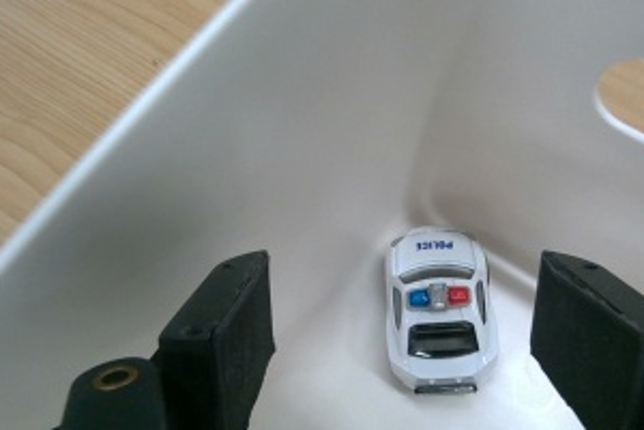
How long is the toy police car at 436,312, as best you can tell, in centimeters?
6.2

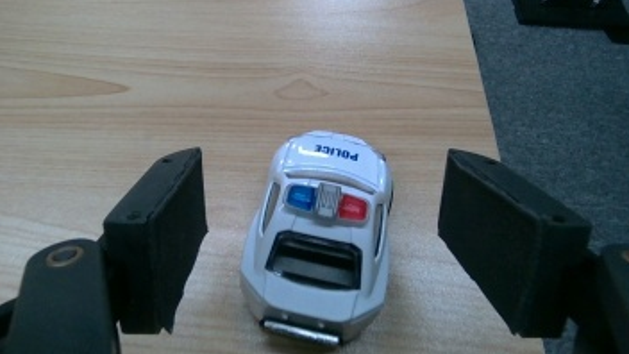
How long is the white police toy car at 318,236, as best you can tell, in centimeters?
6.5

